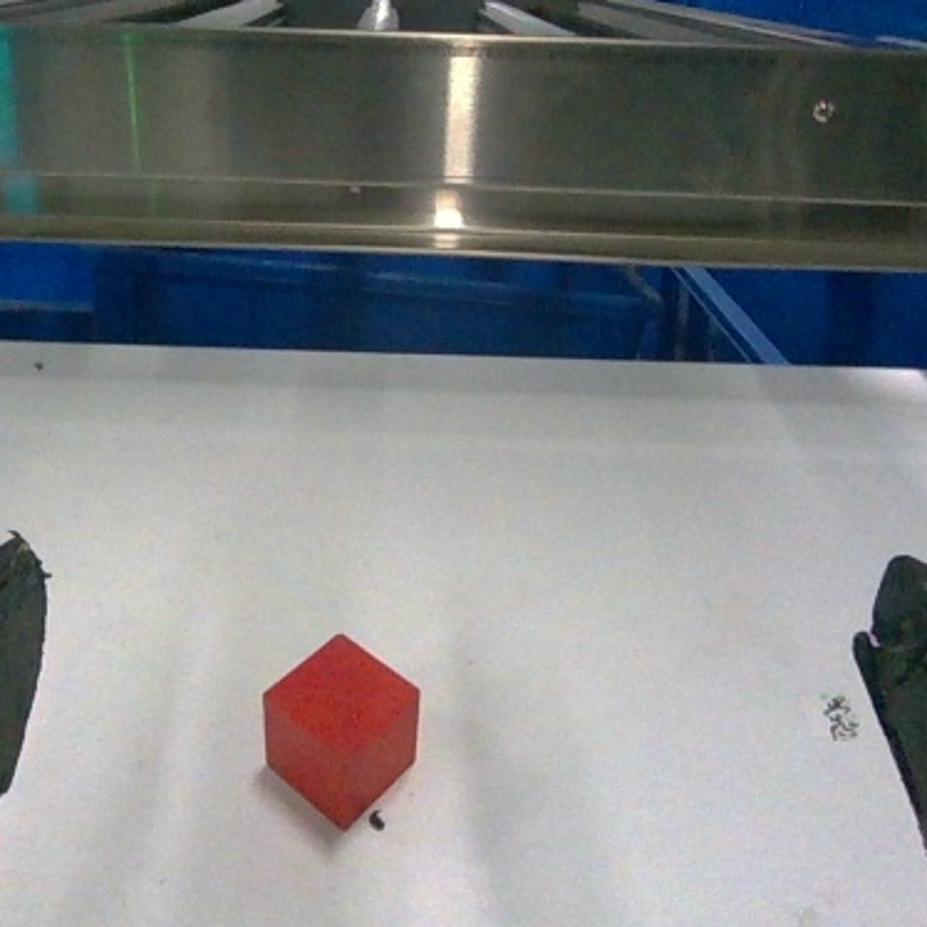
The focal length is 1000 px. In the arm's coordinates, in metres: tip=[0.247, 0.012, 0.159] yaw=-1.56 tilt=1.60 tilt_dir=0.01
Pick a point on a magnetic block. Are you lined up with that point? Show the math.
Magnetic block: at (340, 729)
Where the gripper would land if it went straight down: below the picture
Error right in the picture ≈ -0.015 m
Error up in the picture ≈ 0.124 m
Picture right, in the arm's axes = (cos(yaw), sin(yaw)) = (cos(-1.56), sin(-1.56)) = (0.011, -1.000)
Picture up, in the arm's axes = (-sin(yaw), cos(yaw)) = (1.000, 0.011)
Move = error right × picture right + error up × picture up = -0.015 × (0.011, -1.000) + 0.124 × (1.000, 0.011) = (0.124, 0.016) m
New position = tip + move = (0.247, 0.012) + (0.124, 0.016) = (0.371, 0.028) m
Distance to move = √(0.124² + 0.016²) = 0.125 m
Lined up (within 0.02 m)? 0.125 ≥ 0.02, so no
